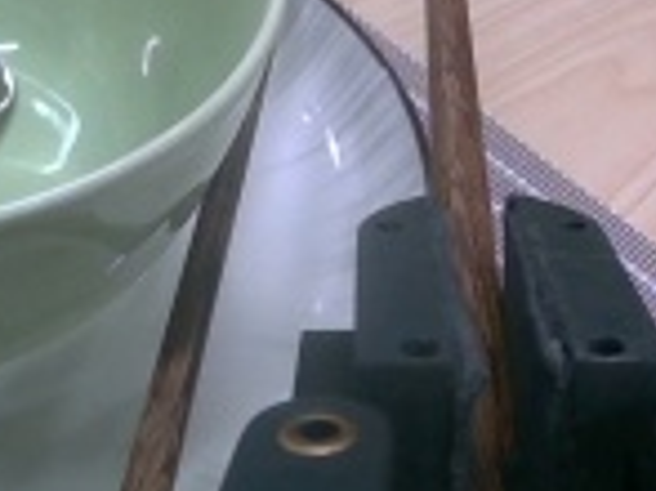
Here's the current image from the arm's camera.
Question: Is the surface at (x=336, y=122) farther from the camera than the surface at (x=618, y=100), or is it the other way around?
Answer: surface at (x=618, y=100)

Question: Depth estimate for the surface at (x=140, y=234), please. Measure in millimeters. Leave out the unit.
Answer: 136

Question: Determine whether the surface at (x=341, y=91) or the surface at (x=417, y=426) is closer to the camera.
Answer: surface at (x=417, y=426)

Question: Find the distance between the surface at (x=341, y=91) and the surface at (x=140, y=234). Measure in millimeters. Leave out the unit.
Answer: 86

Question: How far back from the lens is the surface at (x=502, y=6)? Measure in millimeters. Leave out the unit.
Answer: 292

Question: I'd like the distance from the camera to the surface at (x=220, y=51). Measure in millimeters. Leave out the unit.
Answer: 167

